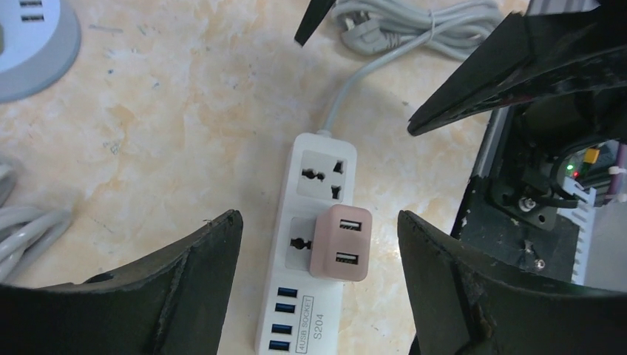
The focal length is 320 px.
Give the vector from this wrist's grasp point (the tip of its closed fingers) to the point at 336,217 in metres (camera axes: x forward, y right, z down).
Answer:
(0.026, 0.010, 0.003)

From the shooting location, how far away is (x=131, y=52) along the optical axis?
0.252 meters

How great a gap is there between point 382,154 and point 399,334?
0.145m

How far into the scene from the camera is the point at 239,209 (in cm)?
23.9

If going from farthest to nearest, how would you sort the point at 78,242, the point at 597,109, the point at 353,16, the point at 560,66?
the point at 353,16, the point at 597,109, the point at 78,242, the point at 560,66

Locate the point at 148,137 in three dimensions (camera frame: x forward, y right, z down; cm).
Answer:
(23.7, -12.7, -3.0)

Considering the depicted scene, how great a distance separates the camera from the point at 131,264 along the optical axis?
0.085 metres

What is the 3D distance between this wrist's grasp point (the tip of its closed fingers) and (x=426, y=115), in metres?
0.083

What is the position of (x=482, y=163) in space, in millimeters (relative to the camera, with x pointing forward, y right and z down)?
(301, 155, -13)

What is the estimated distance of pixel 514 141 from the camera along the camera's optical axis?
0.308 m

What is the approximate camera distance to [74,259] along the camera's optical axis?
205 mm

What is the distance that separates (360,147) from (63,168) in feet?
0.728

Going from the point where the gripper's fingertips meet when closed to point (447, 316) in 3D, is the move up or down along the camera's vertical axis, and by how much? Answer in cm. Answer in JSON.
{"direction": "down", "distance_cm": 2.1}

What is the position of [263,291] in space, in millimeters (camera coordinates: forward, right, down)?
(228, -39, 81)

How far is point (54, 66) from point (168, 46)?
0.079m

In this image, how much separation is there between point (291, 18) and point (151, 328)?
29.1cm

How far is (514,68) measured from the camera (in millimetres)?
133

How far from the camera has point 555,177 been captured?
300 millimetres

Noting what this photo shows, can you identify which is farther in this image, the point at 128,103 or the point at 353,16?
the point at 353,16

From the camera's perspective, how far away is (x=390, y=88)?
302mm

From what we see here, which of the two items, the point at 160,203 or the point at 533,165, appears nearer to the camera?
the point at 160,203

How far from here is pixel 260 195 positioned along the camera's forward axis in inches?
9.67

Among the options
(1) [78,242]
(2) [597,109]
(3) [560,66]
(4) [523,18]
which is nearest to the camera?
(3) [560,66]

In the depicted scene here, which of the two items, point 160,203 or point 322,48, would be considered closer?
point 160,203

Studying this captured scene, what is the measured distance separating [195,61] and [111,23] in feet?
0.235

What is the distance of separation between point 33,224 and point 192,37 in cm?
17.9

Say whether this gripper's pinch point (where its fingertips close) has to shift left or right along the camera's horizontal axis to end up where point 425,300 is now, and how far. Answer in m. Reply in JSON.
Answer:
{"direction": "right", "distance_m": 0.037}
